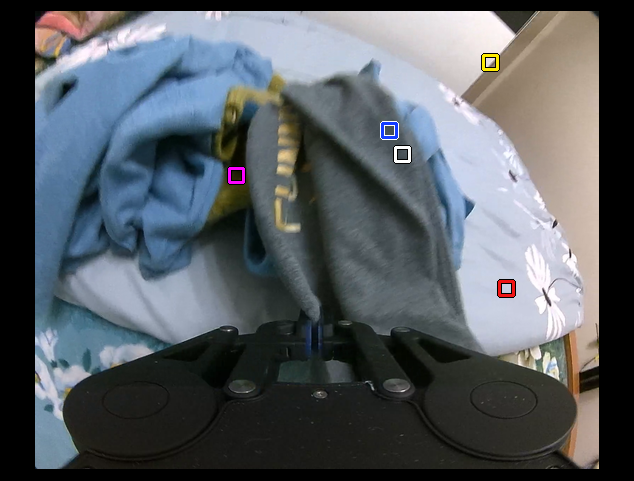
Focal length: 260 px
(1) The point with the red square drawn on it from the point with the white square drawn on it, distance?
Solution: Around 0.389m.
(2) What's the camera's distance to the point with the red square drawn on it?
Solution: Around 0.380m.
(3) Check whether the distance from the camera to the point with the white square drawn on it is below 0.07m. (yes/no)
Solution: No.
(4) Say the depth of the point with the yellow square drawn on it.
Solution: Around 1.019m.
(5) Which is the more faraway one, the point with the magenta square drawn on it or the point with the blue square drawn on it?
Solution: The point with the magenta square drawn on it.
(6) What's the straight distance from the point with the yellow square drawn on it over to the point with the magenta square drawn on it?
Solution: Around 1.685m.
